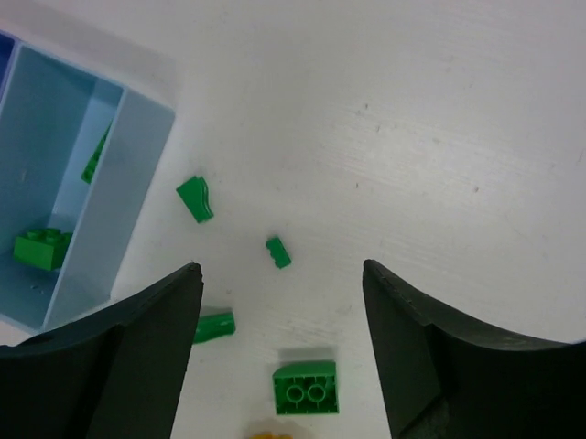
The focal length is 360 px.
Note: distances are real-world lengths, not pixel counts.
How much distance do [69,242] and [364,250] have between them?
22.9 cm

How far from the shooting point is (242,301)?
28.9 centimetres

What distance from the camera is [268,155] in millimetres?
277

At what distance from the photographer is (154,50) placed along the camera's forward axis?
0.28 metres

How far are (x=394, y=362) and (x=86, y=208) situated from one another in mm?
198

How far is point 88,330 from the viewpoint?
8.0 centimetres

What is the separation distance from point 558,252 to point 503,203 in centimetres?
5.5

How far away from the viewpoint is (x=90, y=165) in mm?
275

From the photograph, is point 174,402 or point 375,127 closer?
point 174,402

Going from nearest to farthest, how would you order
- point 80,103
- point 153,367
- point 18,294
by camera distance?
point 153,367 < point 18,294 < point 80,103

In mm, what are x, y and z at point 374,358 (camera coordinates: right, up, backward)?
(62, -107, -283)

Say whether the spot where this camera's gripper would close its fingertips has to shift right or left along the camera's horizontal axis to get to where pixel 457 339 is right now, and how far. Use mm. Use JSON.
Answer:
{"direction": "right", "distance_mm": 36}

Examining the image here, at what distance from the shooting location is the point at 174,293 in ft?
0.38

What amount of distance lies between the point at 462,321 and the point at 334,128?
8.28 inches

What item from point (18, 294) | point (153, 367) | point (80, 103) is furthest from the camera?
point (80, 103)

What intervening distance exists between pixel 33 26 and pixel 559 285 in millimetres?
455

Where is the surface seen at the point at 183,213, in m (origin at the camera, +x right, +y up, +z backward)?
(-0.088, 0.007, -0.287)

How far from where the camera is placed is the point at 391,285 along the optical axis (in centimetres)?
11.2

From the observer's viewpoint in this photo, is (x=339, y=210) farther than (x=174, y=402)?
Yes

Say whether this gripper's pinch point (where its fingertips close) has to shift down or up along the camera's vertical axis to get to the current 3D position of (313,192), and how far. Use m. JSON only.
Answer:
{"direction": "up", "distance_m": 0.042}

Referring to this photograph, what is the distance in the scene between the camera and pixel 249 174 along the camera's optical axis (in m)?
0.28

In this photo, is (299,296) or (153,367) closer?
(153,367)

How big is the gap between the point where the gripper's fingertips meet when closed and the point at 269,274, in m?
0.14

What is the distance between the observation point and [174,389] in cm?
11.4

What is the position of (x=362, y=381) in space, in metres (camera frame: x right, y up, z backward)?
(0.053, -0.127, -0.285)

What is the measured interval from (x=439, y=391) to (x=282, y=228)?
0.21 m

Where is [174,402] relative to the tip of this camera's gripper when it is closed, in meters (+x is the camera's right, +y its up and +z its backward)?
(-0.033, -0.039, 0.035)
